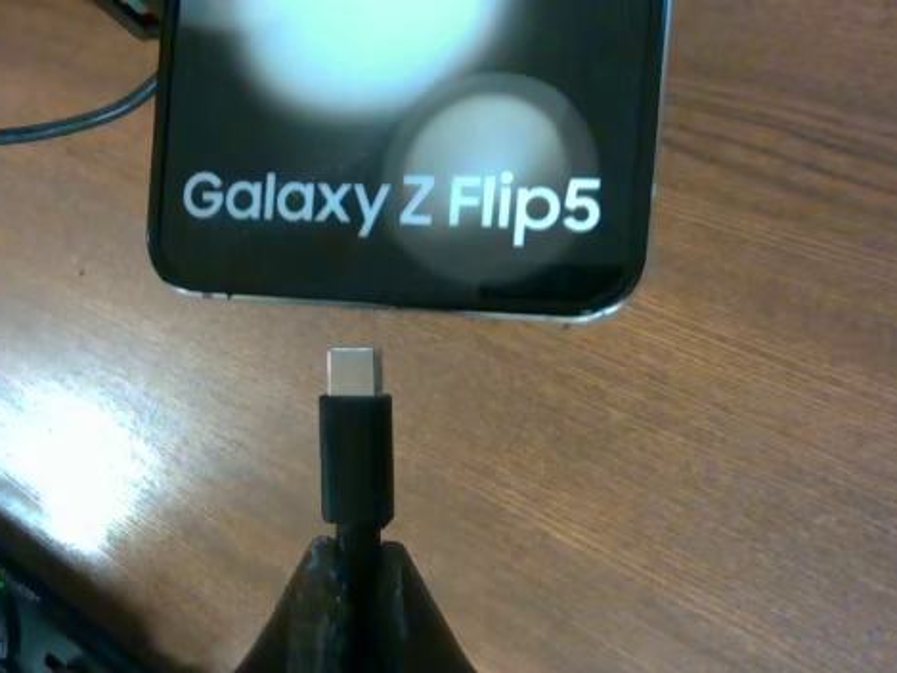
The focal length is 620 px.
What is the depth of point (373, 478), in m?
0.090
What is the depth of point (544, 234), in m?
0.077
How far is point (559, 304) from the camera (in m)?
0.077
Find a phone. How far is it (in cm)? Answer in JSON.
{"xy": [404, 163], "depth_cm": 8.1}
